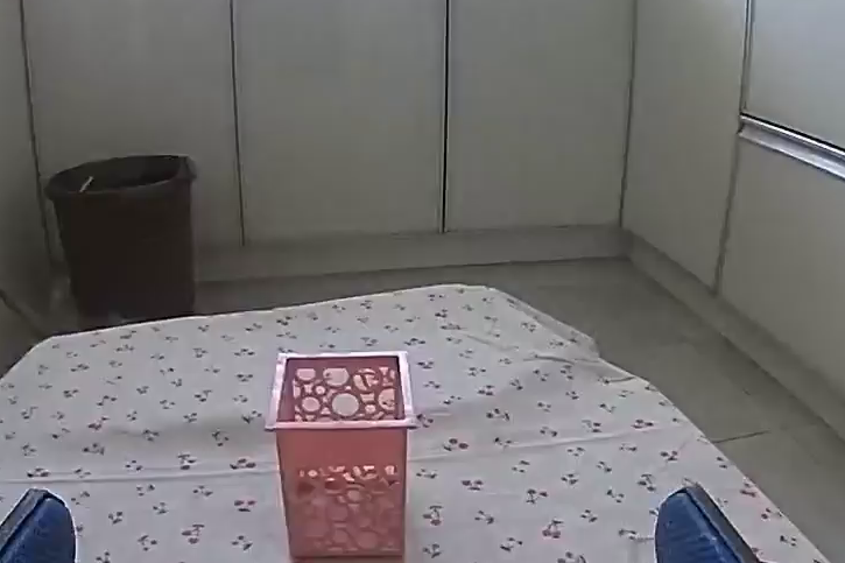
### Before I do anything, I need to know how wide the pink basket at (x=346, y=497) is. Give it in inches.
The pink basket at (x=346, y=497) measures 2.7 in across.

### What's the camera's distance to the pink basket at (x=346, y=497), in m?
The camera is separated from the pink basket at (x=346, y=497) by 0.391 m.

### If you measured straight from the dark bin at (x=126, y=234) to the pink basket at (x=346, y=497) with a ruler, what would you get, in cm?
The distance from the dark bin at (x=126, y=234) to the pink basket at (x=346, y=497) is 80.8 cm.

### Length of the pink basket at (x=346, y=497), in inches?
The length of the pink basket at (x=346, y=497) is about 4.8 in.

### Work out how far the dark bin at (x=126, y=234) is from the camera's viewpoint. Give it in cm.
From where the picture was taken, the dark bin at (x=126, y=234) is about 108.0 cm away.

